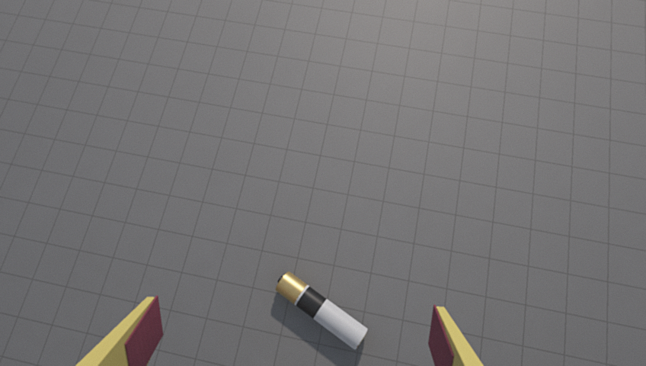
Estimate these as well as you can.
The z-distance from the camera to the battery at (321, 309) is 0.181 m.
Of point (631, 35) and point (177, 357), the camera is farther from point (631, 35).
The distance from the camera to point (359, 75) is 0.225 m.
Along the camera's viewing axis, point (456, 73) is 0.223 m out.
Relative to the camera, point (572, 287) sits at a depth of 0.189 m.
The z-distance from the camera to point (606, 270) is 0.190 m.
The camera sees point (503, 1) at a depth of 0.235 m.
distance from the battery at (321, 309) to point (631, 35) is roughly 0.221 m
